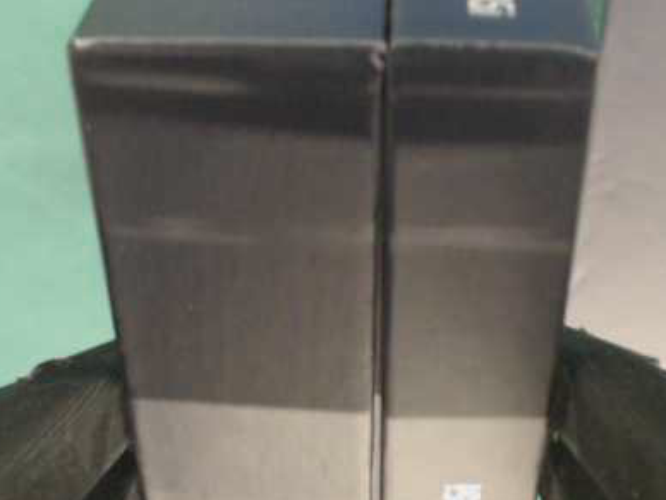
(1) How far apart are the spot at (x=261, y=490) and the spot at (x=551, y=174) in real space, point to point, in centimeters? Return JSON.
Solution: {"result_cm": 5.3}
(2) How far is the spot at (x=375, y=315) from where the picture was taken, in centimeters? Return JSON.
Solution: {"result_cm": 12.0}
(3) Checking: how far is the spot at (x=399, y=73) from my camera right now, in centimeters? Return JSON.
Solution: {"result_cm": 10.2}
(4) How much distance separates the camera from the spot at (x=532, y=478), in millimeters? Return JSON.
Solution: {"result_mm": 131}
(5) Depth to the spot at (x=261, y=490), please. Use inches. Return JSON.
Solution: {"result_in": 5.3}
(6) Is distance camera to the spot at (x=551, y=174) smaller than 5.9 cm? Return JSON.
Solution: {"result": false}
